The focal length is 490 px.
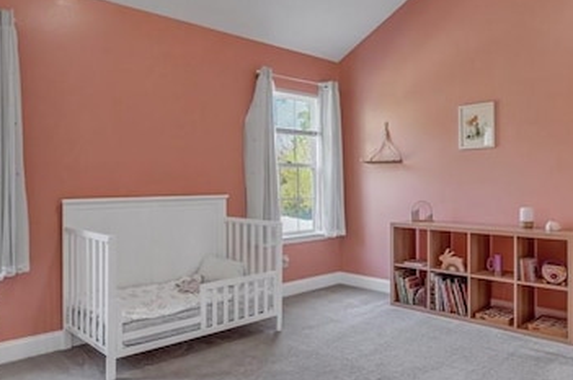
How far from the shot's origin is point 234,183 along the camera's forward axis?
4.40 m

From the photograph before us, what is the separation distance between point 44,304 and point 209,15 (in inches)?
98.3

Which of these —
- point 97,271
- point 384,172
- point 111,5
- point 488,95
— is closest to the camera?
point 97,271

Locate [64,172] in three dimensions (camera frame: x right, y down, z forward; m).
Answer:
(-1.50, -0.12, 3.31)

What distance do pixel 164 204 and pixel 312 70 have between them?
7.13 feet

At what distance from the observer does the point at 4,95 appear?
115 inches

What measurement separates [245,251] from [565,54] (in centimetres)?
290

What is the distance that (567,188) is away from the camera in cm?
377

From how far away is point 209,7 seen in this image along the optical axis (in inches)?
153

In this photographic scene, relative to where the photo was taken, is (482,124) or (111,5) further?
(482,124)

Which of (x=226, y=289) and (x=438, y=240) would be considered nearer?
(x=226, y=289)

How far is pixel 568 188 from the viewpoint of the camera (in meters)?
3.77

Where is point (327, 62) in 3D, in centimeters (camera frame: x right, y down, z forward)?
(42, -134, 517)

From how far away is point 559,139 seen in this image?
3.80m

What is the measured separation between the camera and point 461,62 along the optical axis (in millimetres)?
4318

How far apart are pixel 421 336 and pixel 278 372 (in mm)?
1231

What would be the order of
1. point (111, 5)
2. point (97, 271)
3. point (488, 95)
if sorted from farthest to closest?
point (488, 95) > point (111, 5) > point (97, 271)

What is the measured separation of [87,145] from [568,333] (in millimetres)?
3580

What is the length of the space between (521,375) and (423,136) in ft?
7.56

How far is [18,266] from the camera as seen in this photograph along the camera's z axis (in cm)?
299

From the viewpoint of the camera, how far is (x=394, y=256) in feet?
14.7

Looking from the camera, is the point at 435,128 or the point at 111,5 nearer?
the point at 111,5

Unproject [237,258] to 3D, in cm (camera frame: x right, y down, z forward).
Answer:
(-41, 57, 413)
